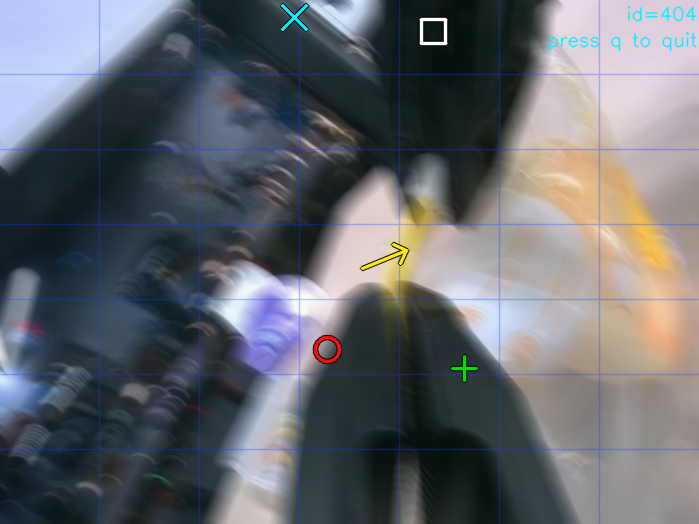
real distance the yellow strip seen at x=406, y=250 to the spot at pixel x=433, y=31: 5 centimeters
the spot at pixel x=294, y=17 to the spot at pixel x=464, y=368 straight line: 99 centimeters
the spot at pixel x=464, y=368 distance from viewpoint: 7 centimeters
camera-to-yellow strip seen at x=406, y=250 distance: 10 centimeters
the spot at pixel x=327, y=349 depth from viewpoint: 7 centimeters
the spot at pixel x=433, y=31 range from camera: 9 centimeters
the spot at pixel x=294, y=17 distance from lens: 89 centimeters
